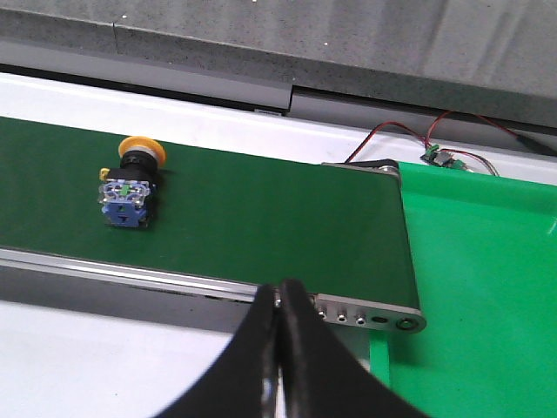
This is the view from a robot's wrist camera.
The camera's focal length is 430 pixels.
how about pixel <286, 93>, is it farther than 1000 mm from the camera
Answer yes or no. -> No
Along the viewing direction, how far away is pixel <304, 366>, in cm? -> The distance between the lens and pixel <304, 366> is 7.4 cm.
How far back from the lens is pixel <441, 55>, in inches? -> Seen from the camera, pixel <441, 55> lies at a depth of 22.4 in.
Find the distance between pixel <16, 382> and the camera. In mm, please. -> In camera coordinates, pixel <16, 382> has a depth of 304 mm.
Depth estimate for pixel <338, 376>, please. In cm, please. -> Pixel <338, 376> lies at roughly 7.0 cm from the camera.
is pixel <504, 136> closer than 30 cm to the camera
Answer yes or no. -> No
